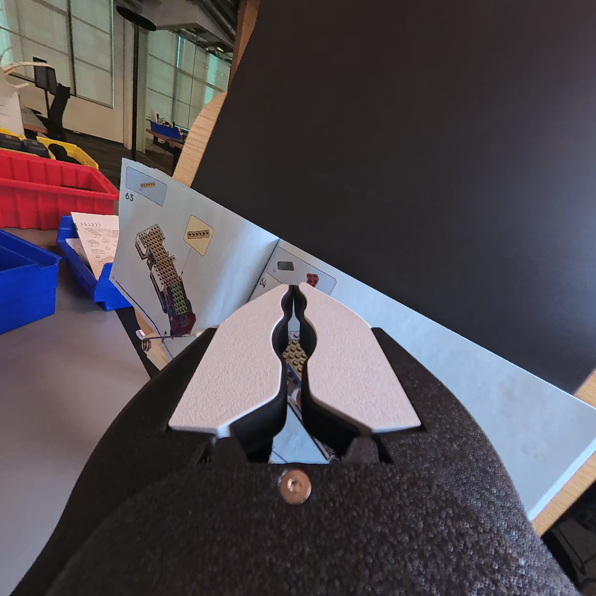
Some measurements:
From the camera, how far is pixel (351, 393)? Answer in a sentence.
Pixel (351, 393) sits 7.2 cm from the camera.
Where along the depth axis is pixel (273, 394), counting from the camera? Answer in a sentence.
From the lens, pixel (273, 394) is about 7.1 cm away.
depth of pixel (152, 216)
Answer in a sentence.
The distance between the lens and pixel (152, 216) is 23.7 cm.
Answer this for the image: pixel (274, 346) closer to the camera than pixel (556, 148)? Reply YES or NO.
YES.
How far does the camera sit from pixel (569, 160)? Answer in a sentence.
In this image, the depth of pixel (569, 160) is roughly 12.2 cm.
What's the distance to pixel (201, 340) from the camera position? Answer in a sentence.
The camera sees pixel (201, 340) at a depth of 9.0 cm.
Please compute the straight-line distance between pixel (273, 394) and pixel (201, 340). Answer in a sentence.
As the crow flies, pixel (273, 394) to pixel (201, 340) is 3.5 cm.
